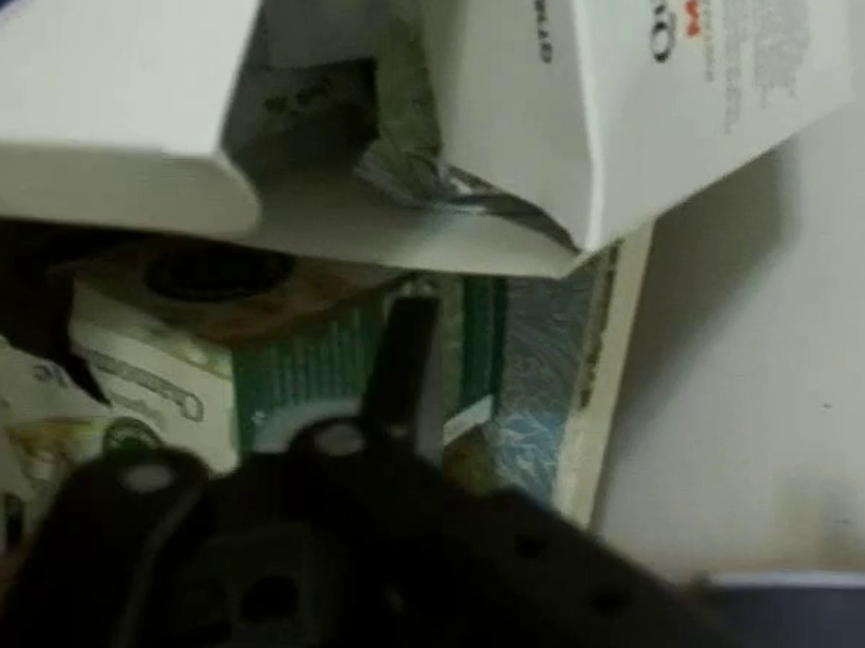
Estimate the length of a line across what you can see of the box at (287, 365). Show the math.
True size ≈ 13.3 cm
Edge pixels: (70, 338), (496, 392)
Size in pixels = √((496 − 70)² + (392 − 338)²) = 429 px
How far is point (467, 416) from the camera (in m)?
0.36
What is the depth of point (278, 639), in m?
0.12
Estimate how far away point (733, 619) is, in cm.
9.0
